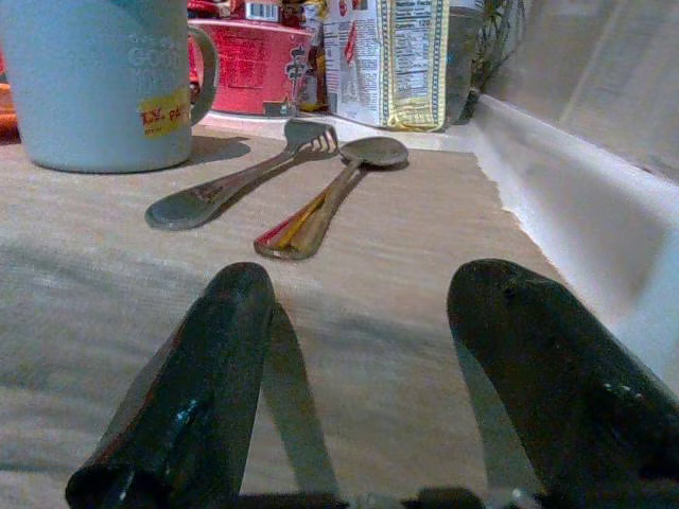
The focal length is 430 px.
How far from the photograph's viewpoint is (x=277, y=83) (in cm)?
42.2

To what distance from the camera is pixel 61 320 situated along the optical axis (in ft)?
0.35

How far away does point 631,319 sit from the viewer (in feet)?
0.31

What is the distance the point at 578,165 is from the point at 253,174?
13.2cm

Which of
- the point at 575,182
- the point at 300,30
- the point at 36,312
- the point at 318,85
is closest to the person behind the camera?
the point at 36,312

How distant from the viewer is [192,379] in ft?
0.20

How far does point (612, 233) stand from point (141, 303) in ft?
0.42

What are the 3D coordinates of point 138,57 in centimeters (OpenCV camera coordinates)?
(-8.4, -7.9, 17.7)

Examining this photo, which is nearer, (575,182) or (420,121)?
(575,182)

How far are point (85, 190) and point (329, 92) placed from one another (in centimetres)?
37.3

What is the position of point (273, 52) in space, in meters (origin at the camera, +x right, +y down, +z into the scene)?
(-0.065, -0.186, 0.404)

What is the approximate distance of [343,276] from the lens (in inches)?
4.60

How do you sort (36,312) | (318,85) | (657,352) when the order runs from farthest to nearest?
(318,85) → (36,312) → (657,352)

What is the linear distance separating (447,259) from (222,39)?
35.5cm

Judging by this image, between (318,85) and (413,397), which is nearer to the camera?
(413,397)

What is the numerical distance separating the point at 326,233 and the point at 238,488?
8.1 centimetres

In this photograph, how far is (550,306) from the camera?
0.245 ft

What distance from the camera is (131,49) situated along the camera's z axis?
173mm

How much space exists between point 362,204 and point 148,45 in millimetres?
112

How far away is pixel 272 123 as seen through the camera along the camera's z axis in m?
0.40

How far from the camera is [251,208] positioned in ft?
0.53

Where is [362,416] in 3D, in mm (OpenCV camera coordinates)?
(5, 38, 97)

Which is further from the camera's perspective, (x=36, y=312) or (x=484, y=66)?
(x=484, y=66)
